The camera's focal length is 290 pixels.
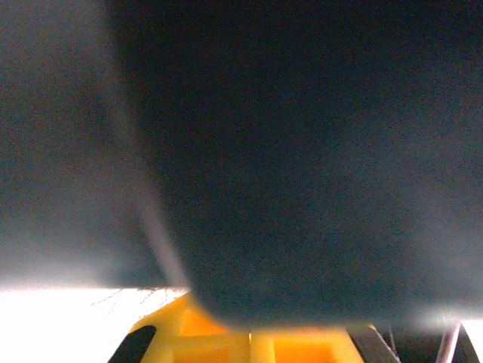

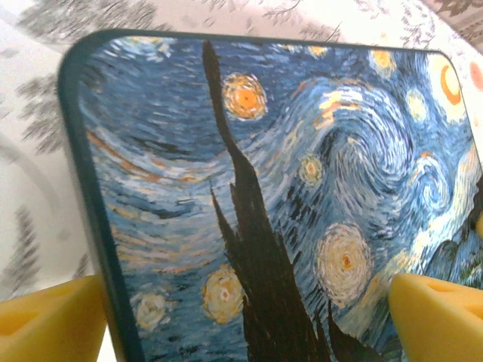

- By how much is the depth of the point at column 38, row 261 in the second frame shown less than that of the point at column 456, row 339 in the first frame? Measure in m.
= 0.098
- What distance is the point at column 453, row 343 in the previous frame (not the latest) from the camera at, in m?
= 0.203
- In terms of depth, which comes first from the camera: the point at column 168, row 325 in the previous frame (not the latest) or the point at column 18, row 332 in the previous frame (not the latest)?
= point at column 168, row 325 in the previous frame (not the latest)
